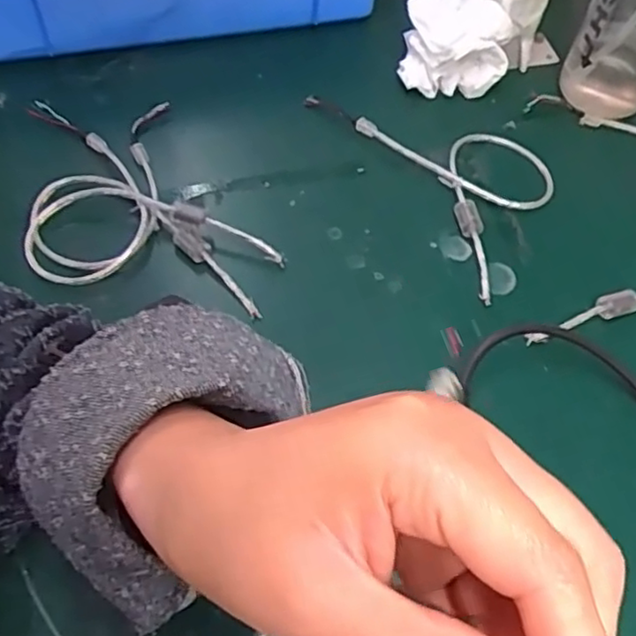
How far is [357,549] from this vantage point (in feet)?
0.483

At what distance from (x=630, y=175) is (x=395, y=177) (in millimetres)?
186

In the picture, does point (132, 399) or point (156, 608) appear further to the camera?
point (156, 608)

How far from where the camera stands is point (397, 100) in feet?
1.835

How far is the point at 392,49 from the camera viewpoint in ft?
1.811

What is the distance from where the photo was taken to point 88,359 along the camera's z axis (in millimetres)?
228

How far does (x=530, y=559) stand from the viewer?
0.429 ft

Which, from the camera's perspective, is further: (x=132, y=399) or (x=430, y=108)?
(x=430, y=108)

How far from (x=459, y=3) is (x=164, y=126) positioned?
0.251 m

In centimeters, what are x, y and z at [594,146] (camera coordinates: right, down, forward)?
(22.3, -13.9, 54.2)

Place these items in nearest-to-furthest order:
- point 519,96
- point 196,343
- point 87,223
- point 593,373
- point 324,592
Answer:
point 324,592, point 196,343, point 593,373, point 87,223, point 519,96

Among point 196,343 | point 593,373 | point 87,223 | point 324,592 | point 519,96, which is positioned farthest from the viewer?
point 519,96

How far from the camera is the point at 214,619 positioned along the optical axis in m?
0.347

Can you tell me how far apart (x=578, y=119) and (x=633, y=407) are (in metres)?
0.253

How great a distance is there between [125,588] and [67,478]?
1.91 inches

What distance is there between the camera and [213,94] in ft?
1.768

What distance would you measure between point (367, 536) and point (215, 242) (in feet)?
1.158

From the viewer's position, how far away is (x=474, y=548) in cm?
13.5

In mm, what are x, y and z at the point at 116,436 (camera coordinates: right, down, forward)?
(-61, 36, 203)

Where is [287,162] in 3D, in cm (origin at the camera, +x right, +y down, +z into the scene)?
(-2.3, -11.8, 51.2)

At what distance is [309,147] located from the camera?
20.56 inches

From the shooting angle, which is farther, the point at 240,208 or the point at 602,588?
the point at 240,208

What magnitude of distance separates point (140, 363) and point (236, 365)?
0.033 meters
